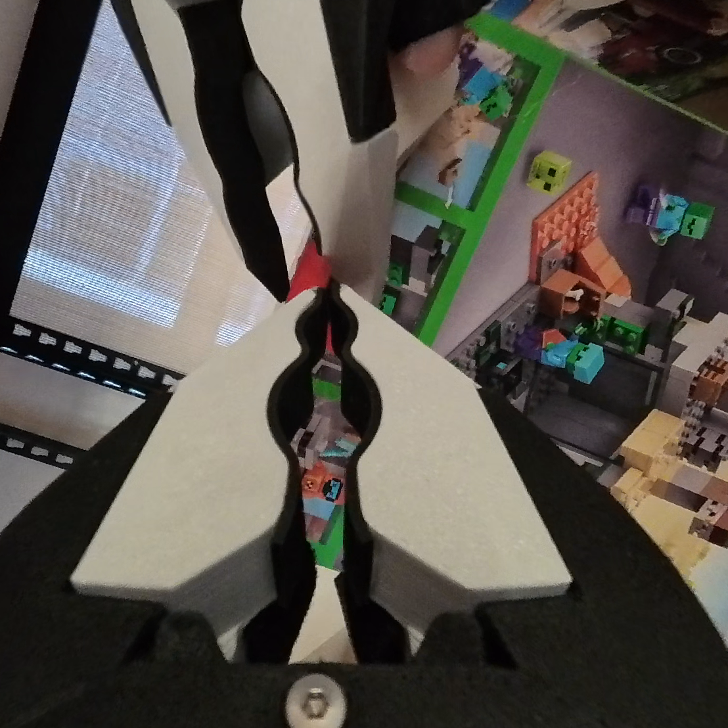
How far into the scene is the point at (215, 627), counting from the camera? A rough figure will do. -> approximately 7cm
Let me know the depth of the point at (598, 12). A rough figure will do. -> approximately 35cm
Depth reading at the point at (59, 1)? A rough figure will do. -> approximately 52cm
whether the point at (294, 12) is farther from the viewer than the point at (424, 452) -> yes
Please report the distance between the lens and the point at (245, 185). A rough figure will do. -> approximately 16cm
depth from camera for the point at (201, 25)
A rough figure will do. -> approximately 13cm
